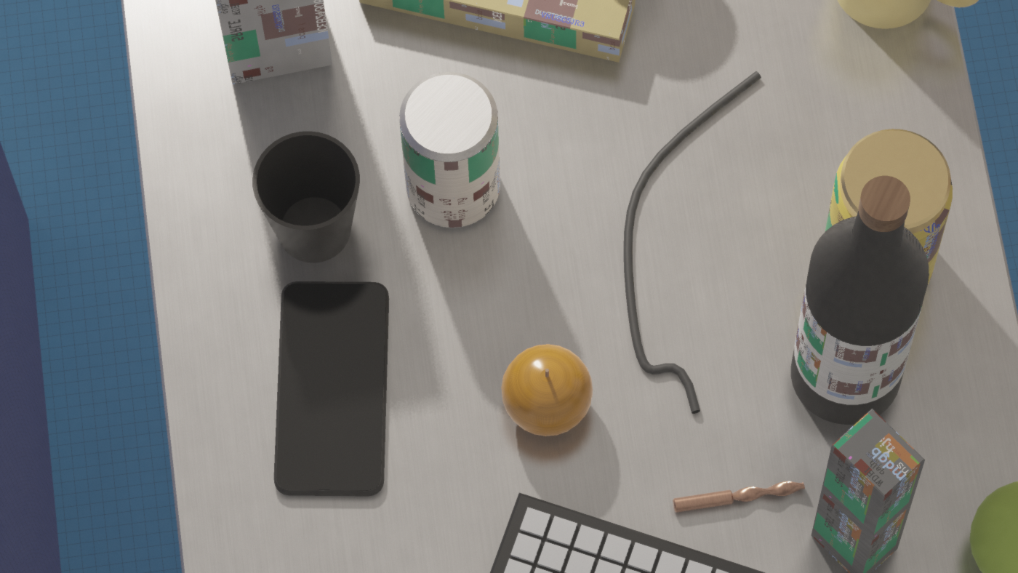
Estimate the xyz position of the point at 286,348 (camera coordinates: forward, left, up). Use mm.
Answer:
(2358, 152, -43)

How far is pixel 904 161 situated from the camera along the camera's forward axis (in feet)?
7.40

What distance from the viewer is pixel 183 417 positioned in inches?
92.50

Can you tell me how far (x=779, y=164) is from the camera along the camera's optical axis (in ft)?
7.92

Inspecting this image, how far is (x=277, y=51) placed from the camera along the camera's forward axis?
2.41m

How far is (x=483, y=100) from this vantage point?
7.550 feet

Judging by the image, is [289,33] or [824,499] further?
[289,33]

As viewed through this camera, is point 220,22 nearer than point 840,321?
No

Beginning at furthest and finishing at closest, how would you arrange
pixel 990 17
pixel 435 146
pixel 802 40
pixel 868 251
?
pixel 990 17
pixel 802 40
pixel 435 146
pixel 868 251

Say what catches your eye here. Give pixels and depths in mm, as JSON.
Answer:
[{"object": "can", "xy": [450, 149], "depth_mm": 2288}]

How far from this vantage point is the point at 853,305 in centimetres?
216.0

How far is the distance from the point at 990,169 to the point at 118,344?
0.83 metres

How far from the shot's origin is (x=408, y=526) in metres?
2.32

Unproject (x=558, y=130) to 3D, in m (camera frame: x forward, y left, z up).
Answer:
(2.426, -0.035, 0.110)

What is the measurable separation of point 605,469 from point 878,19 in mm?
386

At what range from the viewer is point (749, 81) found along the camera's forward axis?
2.43 m

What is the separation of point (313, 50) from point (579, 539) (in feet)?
1.32

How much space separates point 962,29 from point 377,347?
109.7 cm
